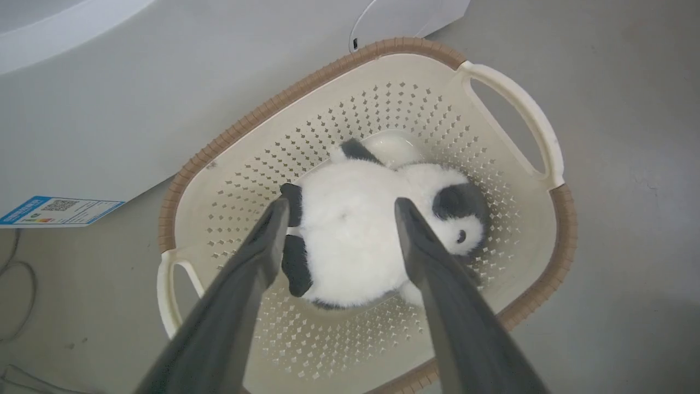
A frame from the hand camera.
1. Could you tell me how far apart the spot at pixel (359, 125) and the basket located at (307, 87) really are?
9.9 centimetres.
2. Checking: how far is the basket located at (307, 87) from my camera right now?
23.1 centimetres.
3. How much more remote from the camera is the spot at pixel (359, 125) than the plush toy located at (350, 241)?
8.6 centimetres.
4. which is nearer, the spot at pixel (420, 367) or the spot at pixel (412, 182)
The spot at pixel (420, 367).
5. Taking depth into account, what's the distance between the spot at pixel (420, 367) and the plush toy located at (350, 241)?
10.4 centimetres.
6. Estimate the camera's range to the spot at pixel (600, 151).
32.8 centimetres.
